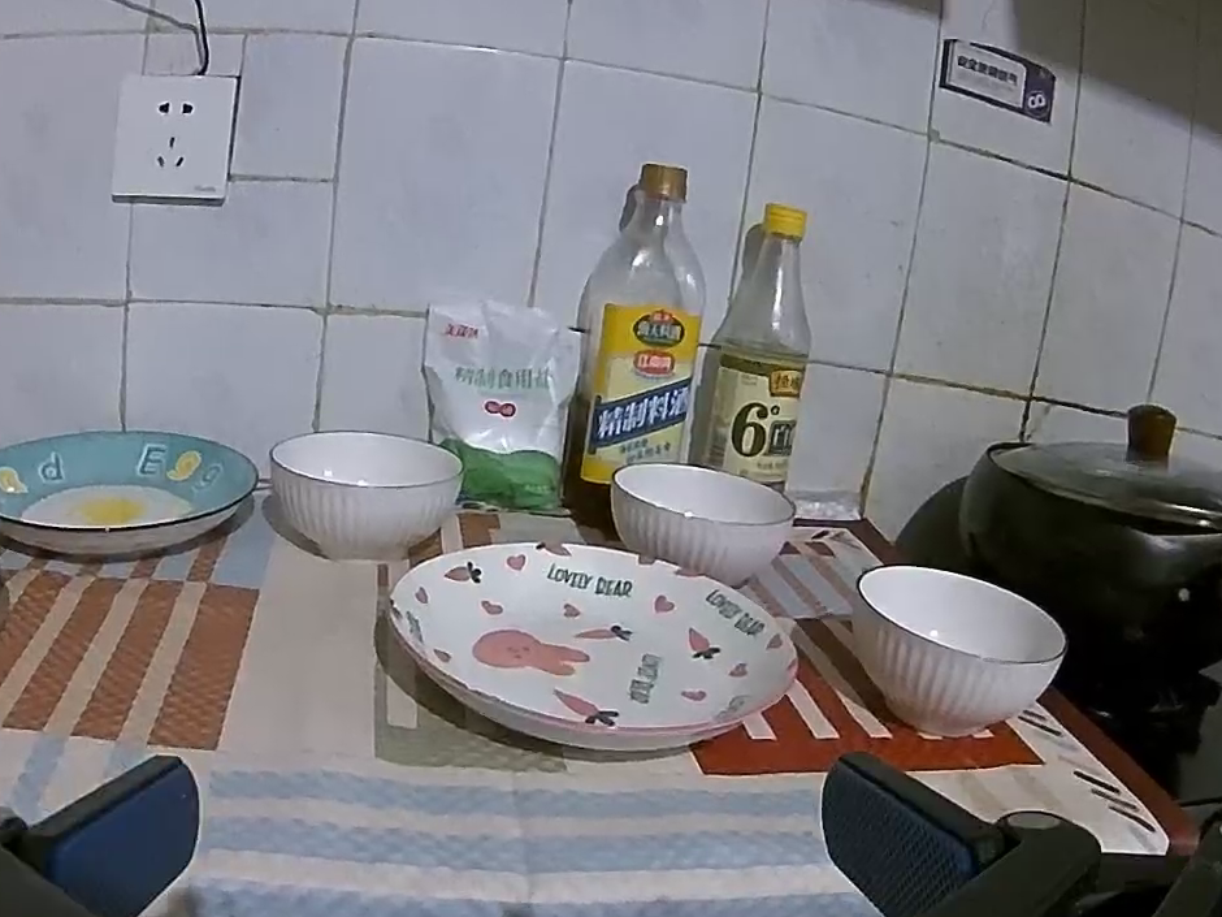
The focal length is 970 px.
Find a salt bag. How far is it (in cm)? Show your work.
Position in the image: (503, 412)
Endpoints: (484, 505), (503, 303)
Size in pixels = sqrt((503 - 484)^2 + (505 - 303)^2) = 203 px
Real size ≈ 15.0 cm
Depth = focal length * real size / size in pixels = 970 * 15.0 / 203 = 71.7 cm
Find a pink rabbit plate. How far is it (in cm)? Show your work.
Position in the image: (590, 643)
Endpoints: (390, 602), (783, 693)
Size in pixels = sqrt((783 - 390)^2 + (693 - 602)^2) = 403 px
Real size ≈ 19.3 cm
Depth = focal length * real size / size in pixels = 970 * 19.3 / 403 = 46.5 cm
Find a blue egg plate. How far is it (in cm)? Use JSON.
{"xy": [109, 491], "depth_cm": 63.8}
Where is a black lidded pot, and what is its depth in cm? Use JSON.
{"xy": [1127, 536], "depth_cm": 54.0}
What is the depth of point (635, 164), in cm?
67.4
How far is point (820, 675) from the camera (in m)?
0.514
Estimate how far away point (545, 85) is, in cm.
64.6
